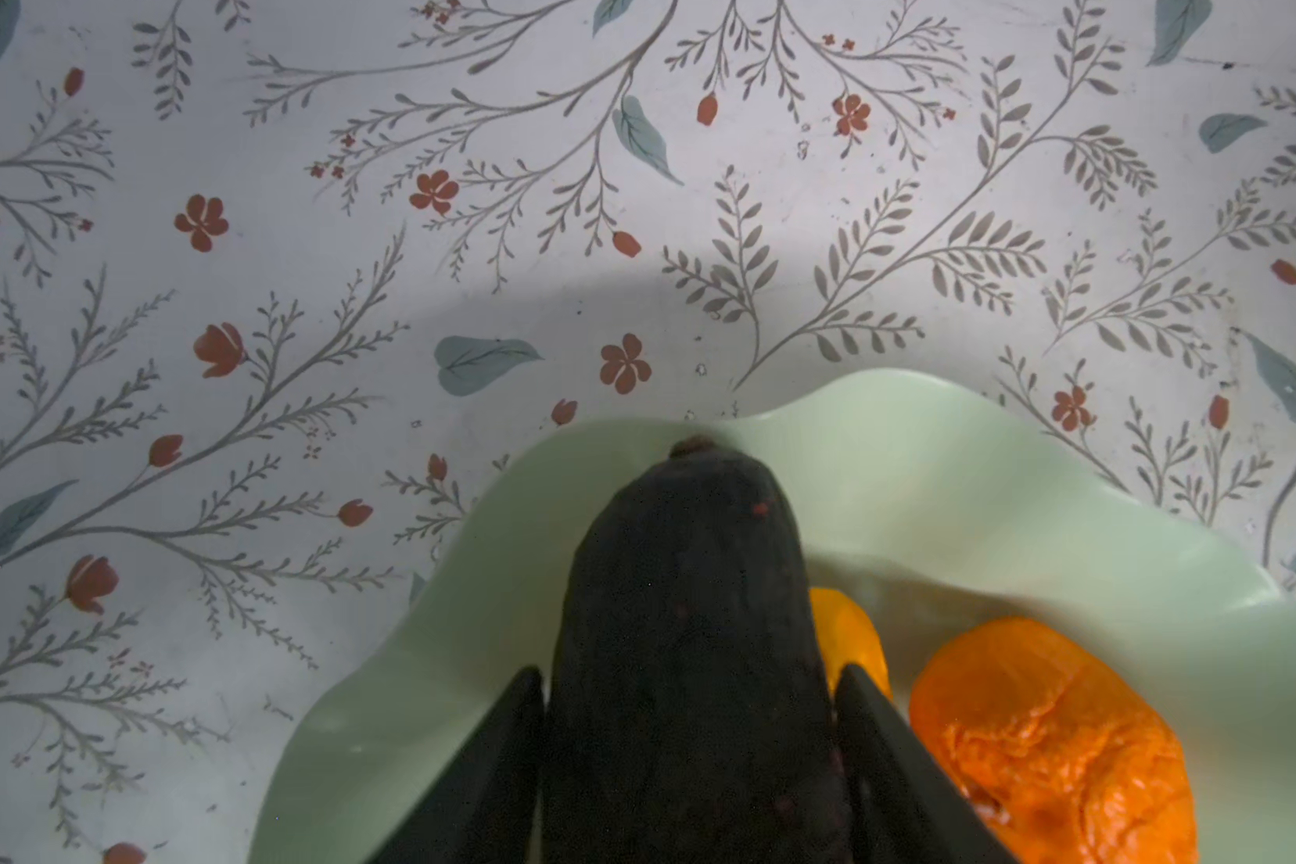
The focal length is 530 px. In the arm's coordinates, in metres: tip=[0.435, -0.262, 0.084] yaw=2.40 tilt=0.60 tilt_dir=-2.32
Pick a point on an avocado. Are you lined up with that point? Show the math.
Avocado: pixel (689, 768)
Going straight down, the gripper lands at: (683, 700)
Offset right in the image ≈ 0.001 m
Offset up in the image ≈ 0.002 m
Image right, in the arm's axes = (cos(yaw), sin(yaw)) = (cos(2.40), sin(2.40)) = (-0.737, 0.675)
Image up, in the arm's axes = (-sin(yaw), cos(yaw)) = (-0.675, -0.737)
Move = offset right × image right + offset up × image up = 0.001 × (-0.737, 0.675) + 0.002 × (-0.675, -0.737) = (-0.002, -0.001) m
Target = tip + move = (0.435, -0.262) + (-0.002, -0.001) = (0.433, -0.263) m
Length of the move = √((-0.002)² + (-0.001)²) = 0.002 m
Lined up (within 0.02 m)? 0.002 < 0.02, so yes
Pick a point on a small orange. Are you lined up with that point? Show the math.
Small orange: pixel (845, 627)
Going straight down, the gripper lands at: (683, 700)
Offset right in the image ≈ 0.040 m
Offset up in the image ≈ 0.003 m
Image right, in the arm's axes = (cos(yaw), sin(yaw)) = (cos(2.40), sin(2.40)) = (-0.737, 0.675)
Image up, in the arm's axes = (-sin(yaw), cos(yaw)) = (-0.675, -0.737)
Move = offset right × image right + offset up × image up = 0.040 × (-0.737, 0.675) + 0.003 × (-0.675, -0.737) = (-0.032, 0.025) m
Target = tip + move = (0.435, -0.262) + (-0.032, 0.025) = (0.403, -0.237) m
Length of the move = √((-0.032)² + 0.025²) = 0.041 m
Lined up (within 0.02 m)? 0.041 ≥ 0.02, so no
